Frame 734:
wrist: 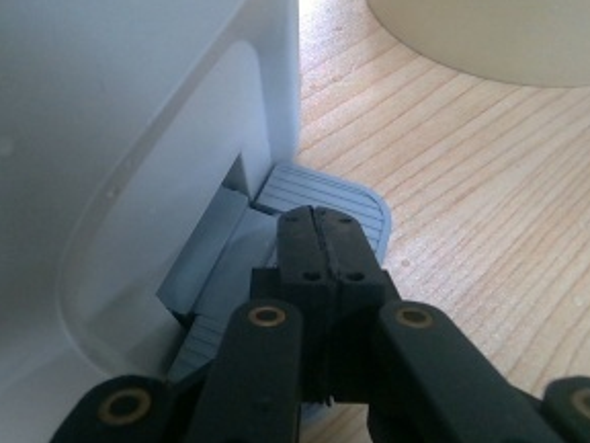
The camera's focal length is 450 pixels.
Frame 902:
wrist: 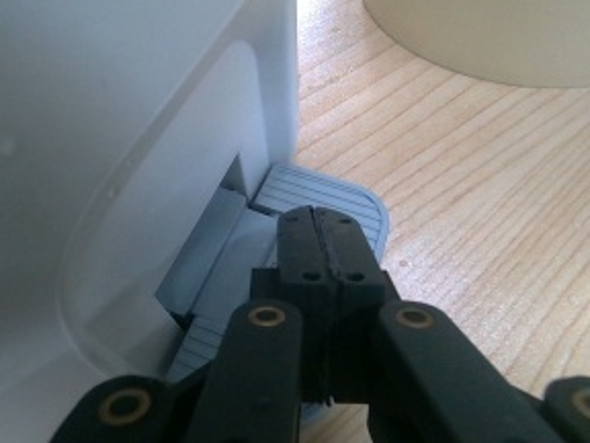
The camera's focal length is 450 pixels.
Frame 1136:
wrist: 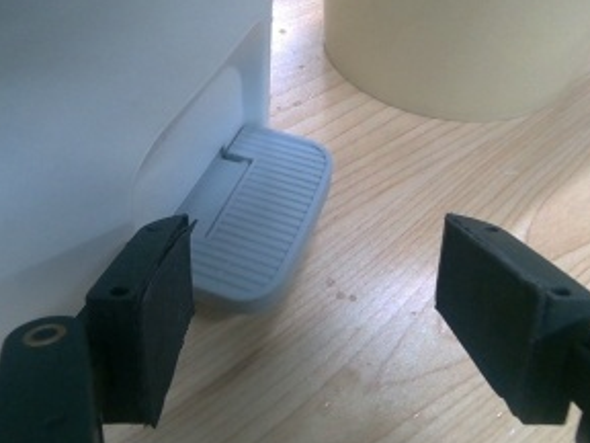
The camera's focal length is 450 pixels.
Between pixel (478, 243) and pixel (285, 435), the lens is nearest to pixel (478, 243).
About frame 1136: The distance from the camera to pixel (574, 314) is 7.1 centimetres.
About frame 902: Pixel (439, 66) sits 17.8 centimetres from the camera.
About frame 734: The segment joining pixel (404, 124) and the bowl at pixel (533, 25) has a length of 5.0 centimetres.
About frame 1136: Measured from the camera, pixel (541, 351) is 7.3 centimetres away.
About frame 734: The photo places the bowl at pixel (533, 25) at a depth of 14.9 centimetres.
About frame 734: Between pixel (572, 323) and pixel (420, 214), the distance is 4.9 centimetres.
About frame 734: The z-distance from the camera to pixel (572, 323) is 12.1 centimetres.
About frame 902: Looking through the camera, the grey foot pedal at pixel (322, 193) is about 12.8 centimetres away.
